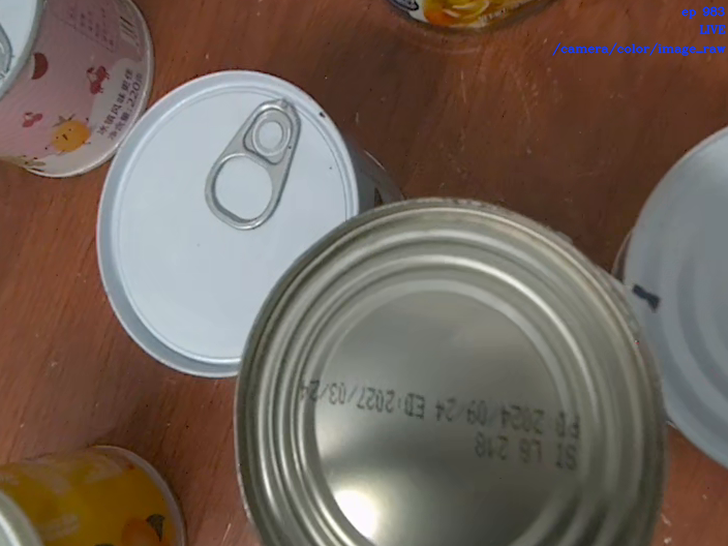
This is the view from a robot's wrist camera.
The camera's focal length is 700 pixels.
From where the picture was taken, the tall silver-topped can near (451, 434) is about 11.5cm away.
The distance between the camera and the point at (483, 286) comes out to 11.6cm.
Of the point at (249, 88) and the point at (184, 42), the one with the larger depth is the point at (184, 42).
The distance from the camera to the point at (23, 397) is 26.8cm.
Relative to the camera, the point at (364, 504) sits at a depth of 11.8cm.
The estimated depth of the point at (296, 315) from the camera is 12.5cm.
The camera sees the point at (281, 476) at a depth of 12.2cm.
